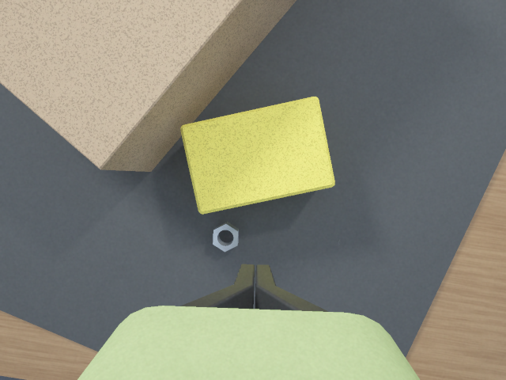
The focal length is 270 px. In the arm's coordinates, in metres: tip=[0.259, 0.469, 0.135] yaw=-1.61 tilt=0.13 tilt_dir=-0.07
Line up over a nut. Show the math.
Nut: at (222, 244)
Going straight down, the gripper lands at: (255, 237)
Offset right in the picture ≈ -0.027 m
Offset up in the picture ≈ -0.005 m
Picture right, in the arm's axes = (cos(yaw), sin(yaw)) = (cos(-1.61), sin(-1.61)) = (-0.039, -0.999)
Picture up, in the arm's axes = (-sin(yaw), cos(yaw)) = (0.999, -0.039)
Move = offset right × picture right + offset up × picture up = -0.027 × (-0.039, -0.999) + (-0.005) × (0.999, -0.039) = (-0.004, 0.027) m
New position = tip + move = (0.259, 0.469) + (-0.004, 0.027) = (0.255, 0.496) m
Length of the move = √((-0.004)² + 0.027²) = 0.027 m
Lined up already (within 0.02 m)? 0.027 ≥ 0.02, so no
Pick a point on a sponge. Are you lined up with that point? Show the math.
Sponge: at (258, 155)
Going straight down, the gripper lands at: (255, 237)
Offset right in the picture ≈ 0.000 m
Offset up in the picture ≈ 0.063 m
Picture right, in the arm's axes = (cos(yaw), sin(yaw)) = (cos(-1.61), sin(-1.61)) = (-0.039, -0.999)
Picture up, in the arm's axes = (-sin(yaw), cos(yaw)) = (0.999, -0.039)
Move = offset right × picture right + offset up × picture up = 0.000 × (-0.039, -0.999) + 0.063 × (0.999, -0.039) = (0.063, -0.002) m
New position = tip + move = (0.259, 0.469) + (0.063, -0.002) = (0.322, 0.467) m
Length of the move = √(0.063² + (-0.002)²) = 0.063 m
Lined up (within 0.02 m)? 0.063 ≥ 0.02, so no
